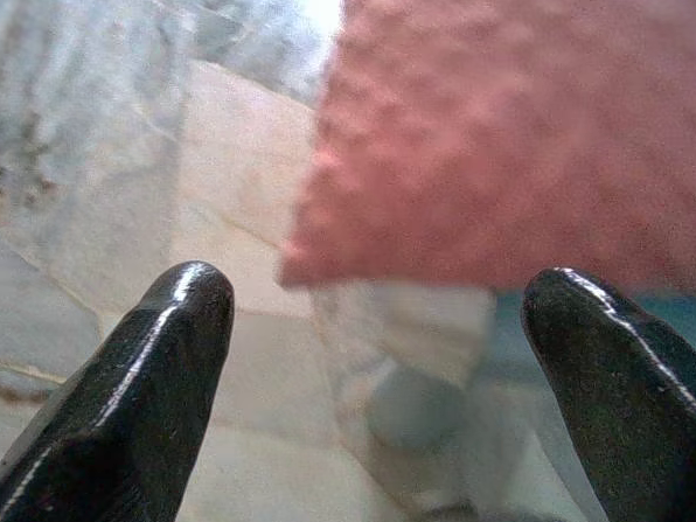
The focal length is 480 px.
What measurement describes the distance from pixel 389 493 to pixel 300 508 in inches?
3.60

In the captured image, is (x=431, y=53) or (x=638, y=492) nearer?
(x=638, y=492)

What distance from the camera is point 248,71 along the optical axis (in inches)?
28.95

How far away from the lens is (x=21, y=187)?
64.5 centimetres

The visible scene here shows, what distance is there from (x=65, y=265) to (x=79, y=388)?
62.4cm

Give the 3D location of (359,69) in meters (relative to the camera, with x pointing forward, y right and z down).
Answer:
(0.225, 0.005, -0.091)

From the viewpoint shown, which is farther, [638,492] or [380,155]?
[380,155]

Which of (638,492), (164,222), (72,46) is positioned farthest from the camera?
(72,46)

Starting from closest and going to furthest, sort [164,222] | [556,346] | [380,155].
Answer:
[556,346]
[380,155]
[164,222]

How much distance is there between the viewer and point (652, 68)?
188 millimetres

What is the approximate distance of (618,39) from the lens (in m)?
0.19

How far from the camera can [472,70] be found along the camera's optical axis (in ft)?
0.67

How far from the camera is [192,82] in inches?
28.62

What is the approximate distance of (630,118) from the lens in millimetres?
185

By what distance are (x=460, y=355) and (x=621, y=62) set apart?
5.63 inches

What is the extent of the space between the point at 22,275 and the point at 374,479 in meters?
0.49

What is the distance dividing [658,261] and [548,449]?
38.4cm

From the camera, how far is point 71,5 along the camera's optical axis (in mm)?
811

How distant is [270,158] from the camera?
26.20 inches

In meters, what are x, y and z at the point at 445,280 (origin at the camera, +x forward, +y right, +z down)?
(0.201, 0.041, 0.009)

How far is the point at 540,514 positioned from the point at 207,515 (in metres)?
0.34

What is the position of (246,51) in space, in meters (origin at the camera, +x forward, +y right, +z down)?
(0.754, -0.161, -0.332)

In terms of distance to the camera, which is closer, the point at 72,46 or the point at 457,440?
the point at 457,440
